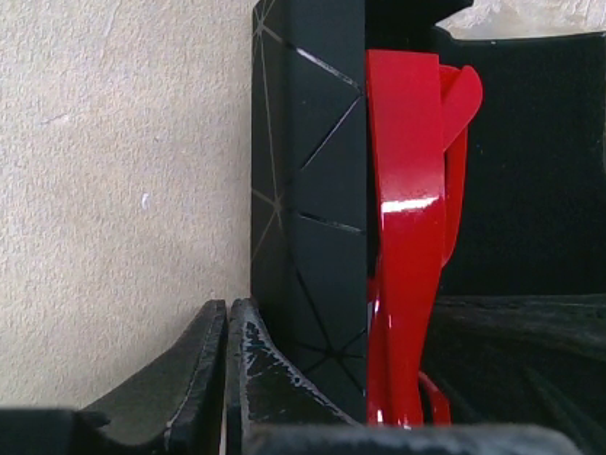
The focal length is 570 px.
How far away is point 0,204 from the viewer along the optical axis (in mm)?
128

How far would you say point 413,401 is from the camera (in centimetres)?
13.9

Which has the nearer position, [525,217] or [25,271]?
[25,271]

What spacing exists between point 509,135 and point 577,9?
0.219 ft

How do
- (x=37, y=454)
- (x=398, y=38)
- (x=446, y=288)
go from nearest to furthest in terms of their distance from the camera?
(x=37, y=454), (x=398, y=38), (x=446, y=288)

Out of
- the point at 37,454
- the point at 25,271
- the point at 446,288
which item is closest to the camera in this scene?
the point at 37,454

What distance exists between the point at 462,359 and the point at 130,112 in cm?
10.2

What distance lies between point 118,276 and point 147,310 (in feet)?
0.038

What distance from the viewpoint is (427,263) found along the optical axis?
137 millimetres

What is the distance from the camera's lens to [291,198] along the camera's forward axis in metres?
0.133

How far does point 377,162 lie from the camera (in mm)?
134

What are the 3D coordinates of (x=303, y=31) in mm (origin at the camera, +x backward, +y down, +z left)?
(-132, -46, 0)

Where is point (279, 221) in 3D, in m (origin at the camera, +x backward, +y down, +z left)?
(-0.135, -0.001, 0.006)

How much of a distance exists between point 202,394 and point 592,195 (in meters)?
0.143

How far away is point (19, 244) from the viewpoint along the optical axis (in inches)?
5.13

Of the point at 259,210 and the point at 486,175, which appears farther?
the point at 486,175

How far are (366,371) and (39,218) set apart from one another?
0.086 meters

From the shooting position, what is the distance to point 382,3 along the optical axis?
0.471 feet

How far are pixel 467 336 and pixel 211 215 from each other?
71 millimetres

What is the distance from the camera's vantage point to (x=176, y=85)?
145 millimetres

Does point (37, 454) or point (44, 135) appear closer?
point (37, 454)

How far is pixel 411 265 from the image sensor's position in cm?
13.6

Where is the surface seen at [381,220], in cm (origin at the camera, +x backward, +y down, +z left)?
(-13.4, -0.2, -1.8)
